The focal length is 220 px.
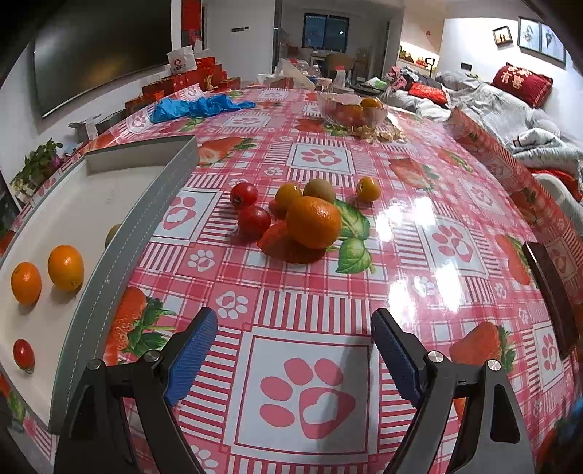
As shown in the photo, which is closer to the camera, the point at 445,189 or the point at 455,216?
the point at 455,216

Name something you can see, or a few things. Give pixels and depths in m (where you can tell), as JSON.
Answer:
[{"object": "small tomato", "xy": [23, 353]}, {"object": "white tray", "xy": [145, 218], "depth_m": 0.146}, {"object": "fuzzy brown kiwi", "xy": [319, 191], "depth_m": 0.171}, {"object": "clear glass bowl", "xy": [351, 109]}]

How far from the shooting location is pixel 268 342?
11.5 cm

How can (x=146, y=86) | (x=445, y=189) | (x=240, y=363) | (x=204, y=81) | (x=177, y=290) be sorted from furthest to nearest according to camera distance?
(x=204, y=81) > (x=146, y=86) > (x=445, y=189) > (x=177, y=290) > (x=240, y=363)

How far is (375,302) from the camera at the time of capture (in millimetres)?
133

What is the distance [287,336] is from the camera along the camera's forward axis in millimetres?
118

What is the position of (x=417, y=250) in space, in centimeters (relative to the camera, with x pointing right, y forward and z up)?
(10.1, 16.5, -0.1)

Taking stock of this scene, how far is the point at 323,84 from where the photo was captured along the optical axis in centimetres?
110.2

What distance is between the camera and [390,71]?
1.921 meters

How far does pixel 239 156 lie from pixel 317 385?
24.5 centimetres

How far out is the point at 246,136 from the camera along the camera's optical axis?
0.289m

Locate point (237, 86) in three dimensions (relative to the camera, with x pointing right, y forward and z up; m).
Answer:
(-0.721, 2.285, 2.100)

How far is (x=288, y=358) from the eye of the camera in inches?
4.30

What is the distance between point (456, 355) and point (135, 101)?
7.041ft

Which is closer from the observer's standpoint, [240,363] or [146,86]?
[240,363]

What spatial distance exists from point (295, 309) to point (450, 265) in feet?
0.444

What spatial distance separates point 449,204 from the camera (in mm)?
215

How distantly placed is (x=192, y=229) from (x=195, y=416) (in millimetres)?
134
